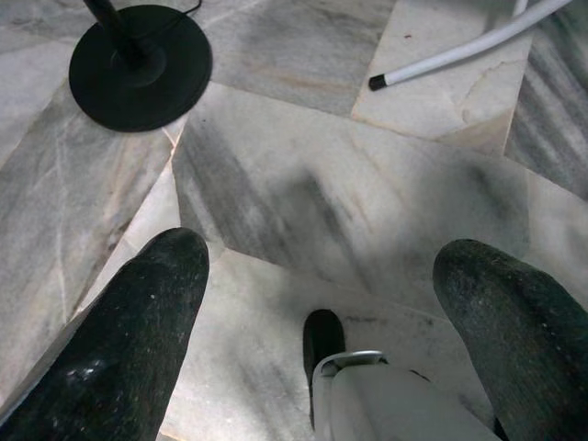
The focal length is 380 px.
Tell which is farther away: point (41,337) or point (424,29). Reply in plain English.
Point (424,29) is further away.
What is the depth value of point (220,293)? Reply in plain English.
The depth is 0.64 m.
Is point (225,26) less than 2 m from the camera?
Yep.
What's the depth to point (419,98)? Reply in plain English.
It's 0.71 m away.
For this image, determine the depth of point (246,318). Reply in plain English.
About 0.63 m.
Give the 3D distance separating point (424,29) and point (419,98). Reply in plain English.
0.15 m
